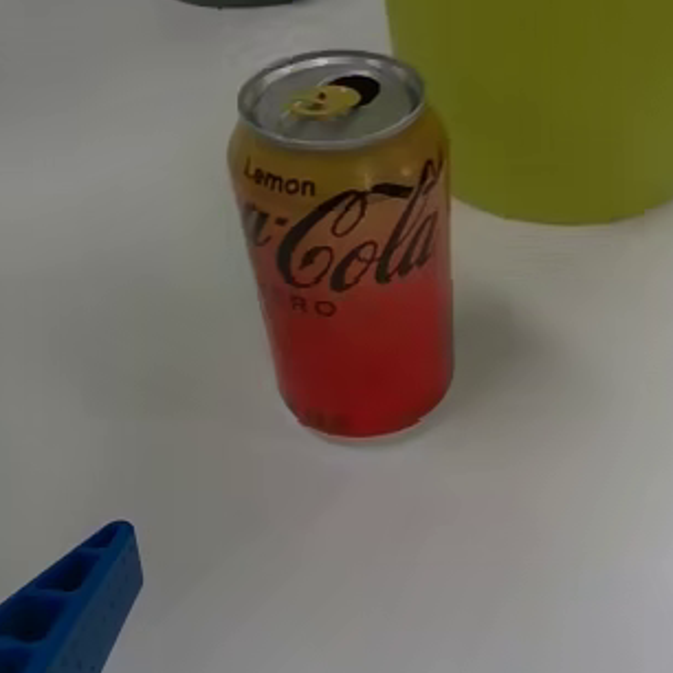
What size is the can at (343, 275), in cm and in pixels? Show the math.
Real size ≈ 12.9 cm
Opposite edges: (334, 51), (350, 436)
Size in pixels = √((350 − 334)² + (436 − 51)²) = 385 px
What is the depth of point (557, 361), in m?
0.34
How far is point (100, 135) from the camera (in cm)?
46.8
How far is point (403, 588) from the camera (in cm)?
26.8
